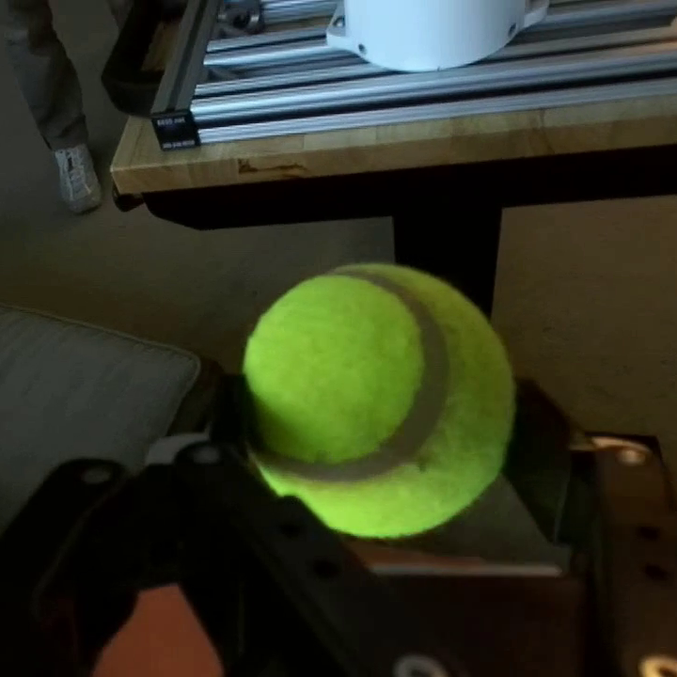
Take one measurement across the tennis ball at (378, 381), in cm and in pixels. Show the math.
True size ≈ 6.1 cm
Endpoints: (365, 264), (395, 536)
Size in the image = √((395 - 365)² + (536 - 264)²) = 274 px
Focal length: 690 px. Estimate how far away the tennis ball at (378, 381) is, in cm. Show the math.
Depth = focal length · true size / size in the image = 690 · 6.1 / 274 = 15.4 cm
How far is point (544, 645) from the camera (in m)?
0.083
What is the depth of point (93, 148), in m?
2.002
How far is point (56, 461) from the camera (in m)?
0.785
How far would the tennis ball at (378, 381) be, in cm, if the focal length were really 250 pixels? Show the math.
Depth = focal length · true size / size in the image = 250 · 6.1 / 274 = 5.6 cm
